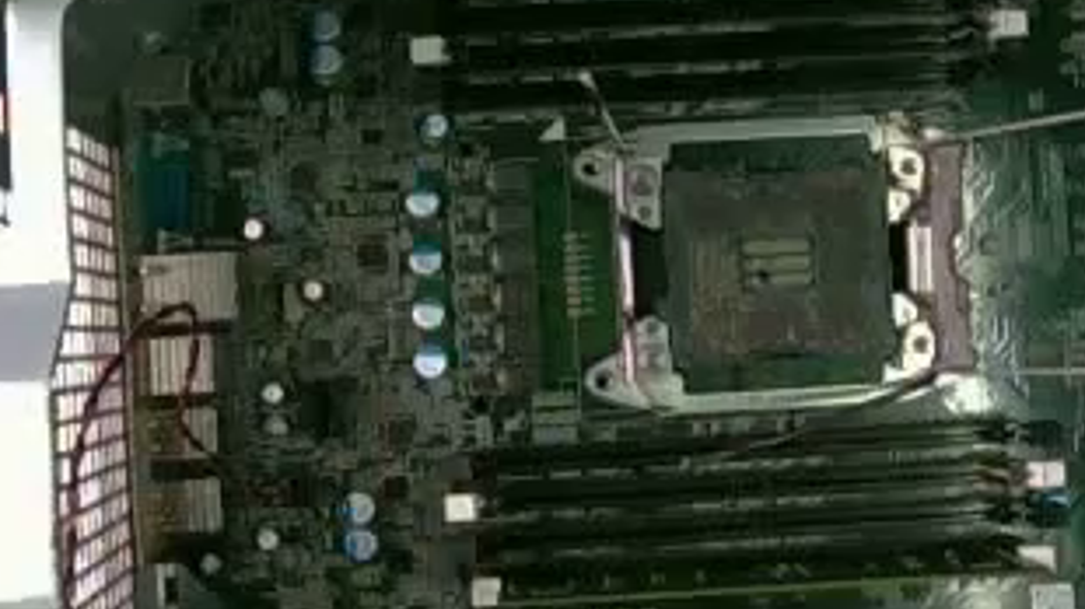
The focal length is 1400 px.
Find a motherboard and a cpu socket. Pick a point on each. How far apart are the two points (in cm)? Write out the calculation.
Motherboard: at (722, 369), depth: about 36.2 cm
Cpu socket: at (785, 246), depth: about 36.2 cm
Difference across the image: about 3.6 cm
Depth difference = 36.2 - 36.2 = 0.0 cm
Total distance = sqrt(difference across the image^2 + depth difference^2) = sqrt(3.6^2 + 0.0^2) = 3.6 cm
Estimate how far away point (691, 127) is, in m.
0.363
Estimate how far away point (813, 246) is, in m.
0.362
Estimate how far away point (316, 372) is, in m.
0.361
